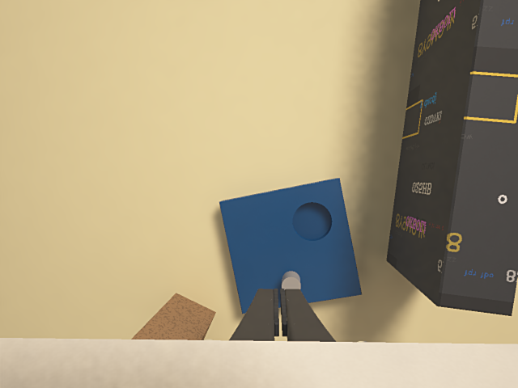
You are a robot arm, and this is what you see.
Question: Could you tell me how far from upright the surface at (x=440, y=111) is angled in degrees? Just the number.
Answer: 0

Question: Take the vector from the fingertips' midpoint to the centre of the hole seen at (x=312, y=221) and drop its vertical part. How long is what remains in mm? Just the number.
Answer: 23

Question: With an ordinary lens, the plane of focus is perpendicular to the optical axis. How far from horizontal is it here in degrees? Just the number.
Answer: 6

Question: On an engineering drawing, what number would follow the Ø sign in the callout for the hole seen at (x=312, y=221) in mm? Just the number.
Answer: 25

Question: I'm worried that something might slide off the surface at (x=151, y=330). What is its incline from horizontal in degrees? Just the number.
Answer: 90

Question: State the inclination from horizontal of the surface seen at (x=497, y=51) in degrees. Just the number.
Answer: 0

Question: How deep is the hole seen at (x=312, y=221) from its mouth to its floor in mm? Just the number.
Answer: 6

